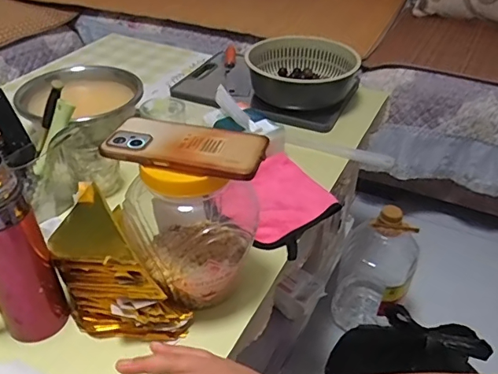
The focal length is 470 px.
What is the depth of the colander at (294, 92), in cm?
94.6
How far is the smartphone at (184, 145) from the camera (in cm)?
48.4
